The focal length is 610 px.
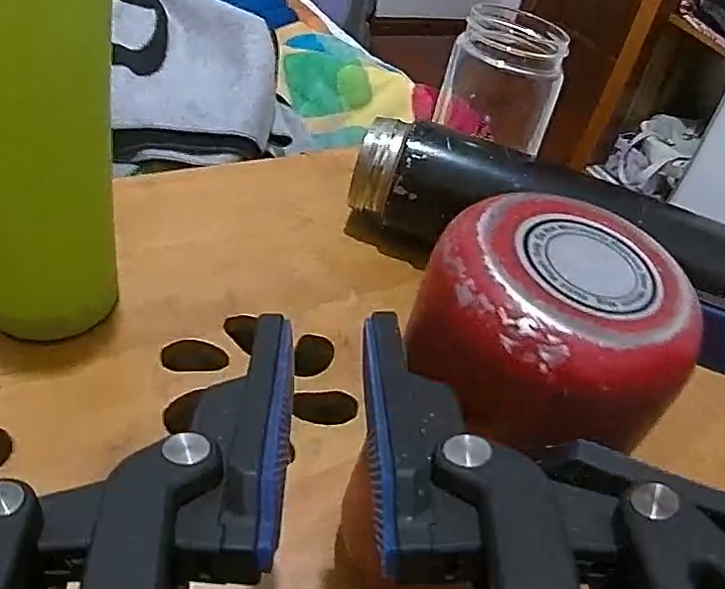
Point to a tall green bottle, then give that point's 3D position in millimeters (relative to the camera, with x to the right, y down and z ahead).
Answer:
(28, 104), at (-104, -55, 163)

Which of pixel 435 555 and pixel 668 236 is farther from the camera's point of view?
pixel 668 236

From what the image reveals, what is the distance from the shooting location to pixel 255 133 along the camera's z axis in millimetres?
468

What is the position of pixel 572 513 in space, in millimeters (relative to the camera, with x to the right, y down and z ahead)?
(29, 31, 78)

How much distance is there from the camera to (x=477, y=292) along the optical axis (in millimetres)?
106

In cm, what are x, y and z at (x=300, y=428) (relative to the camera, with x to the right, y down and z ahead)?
(-2.3, 5.2, 22.9)

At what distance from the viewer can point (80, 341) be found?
0.232m

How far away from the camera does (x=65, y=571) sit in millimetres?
70

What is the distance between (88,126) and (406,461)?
161 millimetres

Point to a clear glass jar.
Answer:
[505,79]

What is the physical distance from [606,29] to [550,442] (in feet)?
7.898

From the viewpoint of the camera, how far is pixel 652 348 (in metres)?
0.100

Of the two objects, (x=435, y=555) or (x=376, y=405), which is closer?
(x=435, y=555)

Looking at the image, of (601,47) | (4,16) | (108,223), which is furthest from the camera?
(601,47)

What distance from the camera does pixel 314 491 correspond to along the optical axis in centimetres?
20.9

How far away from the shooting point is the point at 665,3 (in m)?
1.289

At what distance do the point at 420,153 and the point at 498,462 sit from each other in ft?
0.760

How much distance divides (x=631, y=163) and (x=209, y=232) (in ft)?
5.097

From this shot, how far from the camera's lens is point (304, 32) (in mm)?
749
